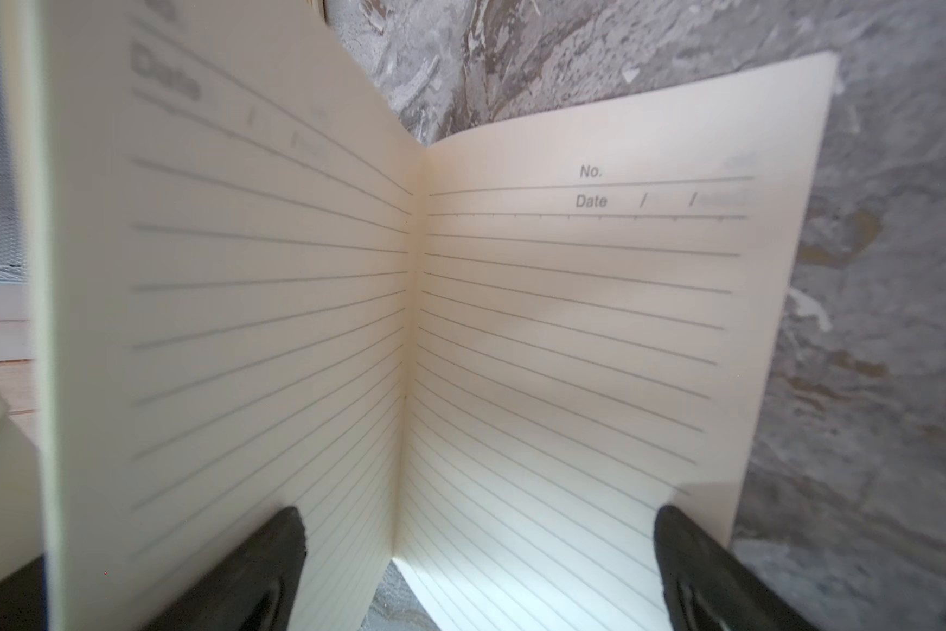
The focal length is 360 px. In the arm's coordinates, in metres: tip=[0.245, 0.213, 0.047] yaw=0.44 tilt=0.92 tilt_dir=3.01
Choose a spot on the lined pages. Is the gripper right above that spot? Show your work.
Lined pages: at (547, 338)
Going straight down, the gripper lands at: (566, 487)
Error right in the image: about -0.009 m
Error up in the image: about 0.045 m
Image right, in the arm's axes = (cos(yaw), sin(yaw)) = (cos(0.44), sin(0.44)) = (0.905, 0.426)
Image up, in the arm's axes = (-sin(yaw), cos(yaw)) = (-0.426, 0.905)
Move = error right * image right + error up * image up = -0.009 * (0.905, 0.426) + 0.045 * (-0.426, 0.905) = (-0.027, 0.037) m
New position = tip + move = (0.245, 0.213) + (-0.027, 0.037) = (0.218, 0.250) m
Distance to move = sqrt((-0.027)^2 + 0.037^2) = 0.046 m
Lined up (within 0.02 m)? 0.046 >= 0.02, so no
